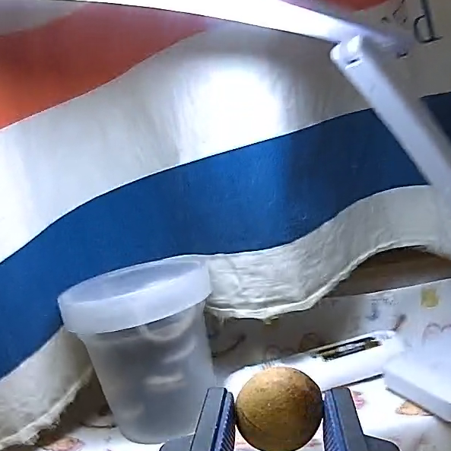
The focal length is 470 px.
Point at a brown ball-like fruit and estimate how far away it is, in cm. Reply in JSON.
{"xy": [280, 407], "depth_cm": 11.5}
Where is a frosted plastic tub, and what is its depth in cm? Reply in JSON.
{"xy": [136, 318], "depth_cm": 26.4}
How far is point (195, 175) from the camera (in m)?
0.293
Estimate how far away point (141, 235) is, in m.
0.339
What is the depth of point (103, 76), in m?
0.295
